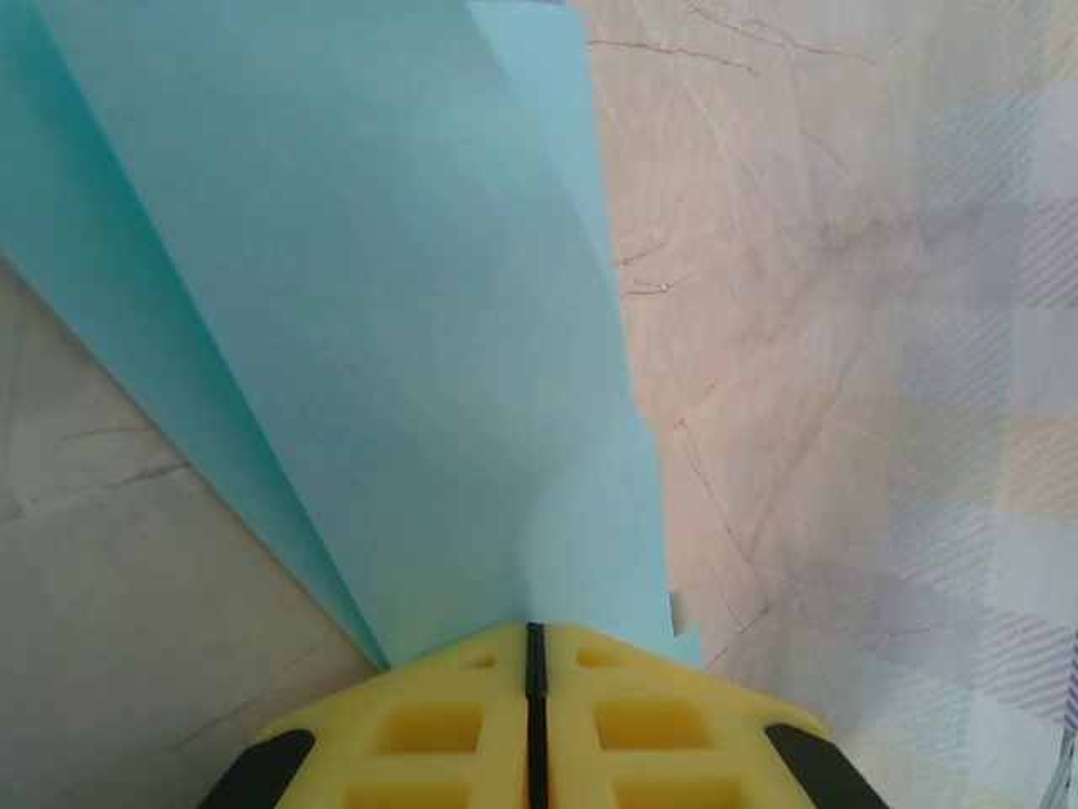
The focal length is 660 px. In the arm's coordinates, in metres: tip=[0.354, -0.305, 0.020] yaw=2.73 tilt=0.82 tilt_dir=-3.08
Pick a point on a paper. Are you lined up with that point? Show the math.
Paper: at (440, 327)
Going straight down, the gripper lands at: (524, 651)
Error right in the picture ≈ -0.016 m
Error up in the picture ≈ 0.046 m
Picture right, in the arm's axes = (cos(yaw), sin(yaw)) = (cos(2.73), sin(2.73)) = (-0.916, 0.400)
Picture up, in the arm's axes = (-sin(yaw), cos(yaw)) = (-0.400, -0.916)
Move = error right * picture right + error up * picture up = -0.016 * (-0.916, 0.400) + 0.046 * (-0.400, -0.916) = (-0.004, -0.049) m
Target = tip + move = (0.354, -0.305) + (-0.004, -0.049) = (0.350, -0.354) m
Distance to move = sqrt((-0.004)^2 + (-0.049)^2) = 0.049 m
Lined up (within 0.02 m)? 0.049 >= 0.02, so no
